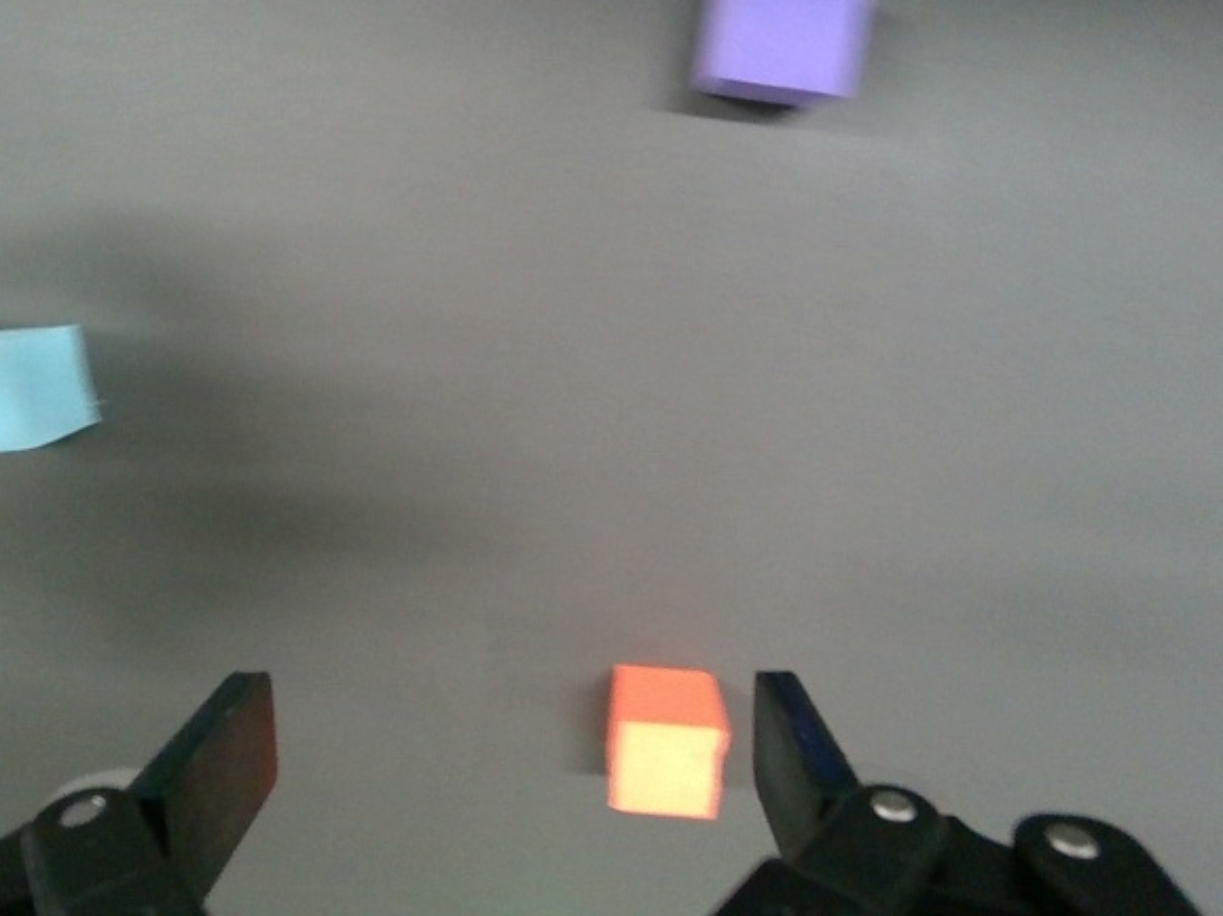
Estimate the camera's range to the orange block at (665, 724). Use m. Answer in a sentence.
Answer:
The distance from the camera to the orange block at (665, 724) is 0.488 meters.
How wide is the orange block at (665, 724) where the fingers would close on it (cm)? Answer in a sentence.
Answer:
From the image, the width of the orange block at (665, 724) is estimated at 7.1 centimeters.
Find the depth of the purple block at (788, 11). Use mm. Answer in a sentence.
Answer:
The distance between the lens and the purple block at (788, 11) is 386 millimeters.
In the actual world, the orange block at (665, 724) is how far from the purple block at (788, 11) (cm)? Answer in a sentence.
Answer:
The Euclidean distance from the orange block at (665, 724) to the purple block at (788, 11) measures 39.3 centimeters.
